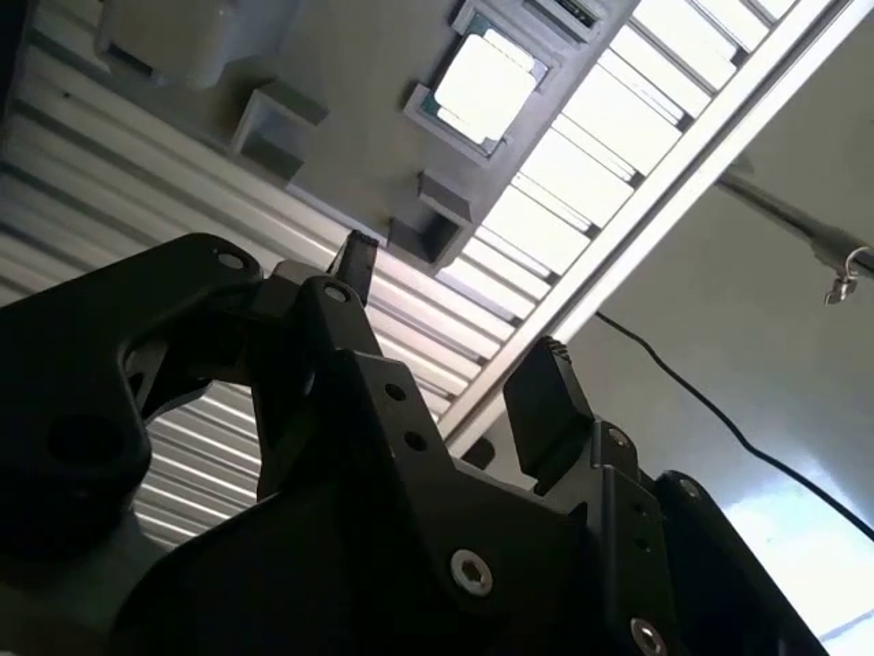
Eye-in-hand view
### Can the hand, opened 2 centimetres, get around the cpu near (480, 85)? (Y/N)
N.

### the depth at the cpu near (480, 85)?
27.6 centimetres.

